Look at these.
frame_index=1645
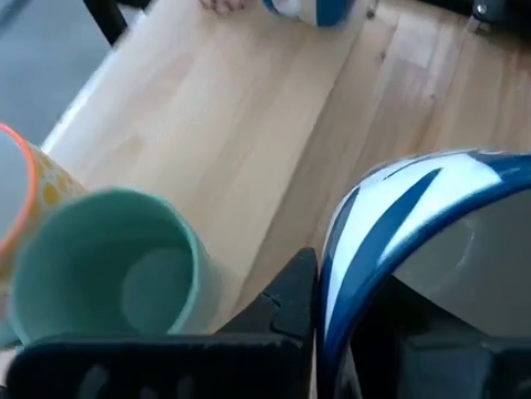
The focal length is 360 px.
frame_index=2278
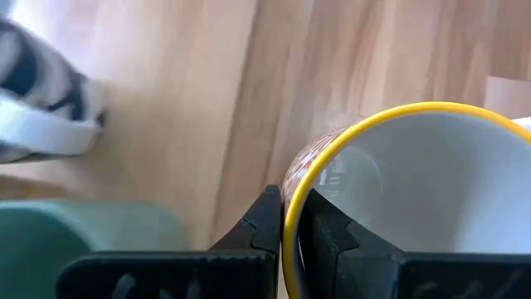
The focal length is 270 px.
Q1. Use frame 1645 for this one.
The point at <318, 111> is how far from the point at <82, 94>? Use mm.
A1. 215 millimetres

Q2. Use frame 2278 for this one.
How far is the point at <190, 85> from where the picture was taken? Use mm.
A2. 204 millimetres

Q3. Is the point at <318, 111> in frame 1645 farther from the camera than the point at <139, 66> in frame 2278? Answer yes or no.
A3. yes

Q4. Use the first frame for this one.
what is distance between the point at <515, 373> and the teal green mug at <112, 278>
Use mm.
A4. 258 millimetres

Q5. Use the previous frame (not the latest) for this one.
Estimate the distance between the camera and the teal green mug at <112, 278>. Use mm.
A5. 254 millimetres

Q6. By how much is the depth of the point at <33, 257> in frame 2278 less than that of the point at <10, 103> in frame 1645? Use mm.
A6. 1267 millimetres

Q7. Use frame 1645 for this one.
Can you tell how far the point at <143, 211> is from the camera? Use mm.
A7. 211 millimetres

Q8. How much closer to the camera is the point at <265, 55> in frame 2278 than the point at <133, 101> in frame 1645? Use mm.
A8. 73 millimetres

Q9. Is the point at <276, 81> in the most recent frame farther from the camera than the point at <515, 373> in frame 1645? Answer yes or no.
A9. yes

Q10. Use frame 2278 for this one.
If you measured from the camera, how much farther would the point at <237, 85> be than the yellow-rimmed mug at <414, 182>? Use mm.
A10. 86 millimetres

